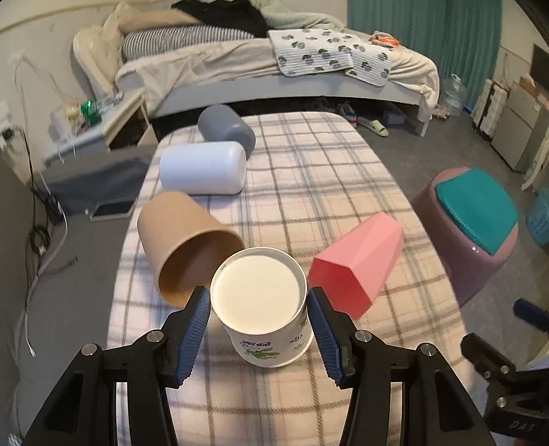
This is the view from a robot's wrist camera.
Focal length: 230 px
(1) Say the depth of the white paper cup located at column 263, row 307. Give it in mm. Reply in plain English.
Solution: The white paper cup located at column 263, row 307 is at a depth of 109 millimeters.
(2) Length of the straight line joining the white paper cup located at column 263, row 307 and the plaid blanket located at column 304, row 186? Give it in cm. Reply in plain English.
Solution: A straight line from the white paper cup located at column 263, row 307 to the plaid blanket located at column 304, row 186 would be 23 centimeters long.
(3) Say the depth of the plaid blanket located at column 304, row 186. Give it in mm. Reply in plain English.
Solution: From where the picture was taken, the plaid blanket located at column 304, row 186 is about 314 millimeters away.
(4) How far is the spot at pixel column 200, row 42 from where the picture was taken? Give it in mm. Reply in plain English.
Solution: From where the picture was taken, the spot at pixel column 200, row 42 is about 954 millimeters away.
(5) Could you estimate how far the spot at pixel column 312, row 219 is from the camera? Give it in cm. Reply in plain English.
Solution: The z-distance from the camera to the spot at pixel column 312, row 219 is 28 centimeters.
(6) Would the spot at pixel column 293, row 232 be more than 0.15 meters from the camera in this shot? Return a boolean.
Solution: True
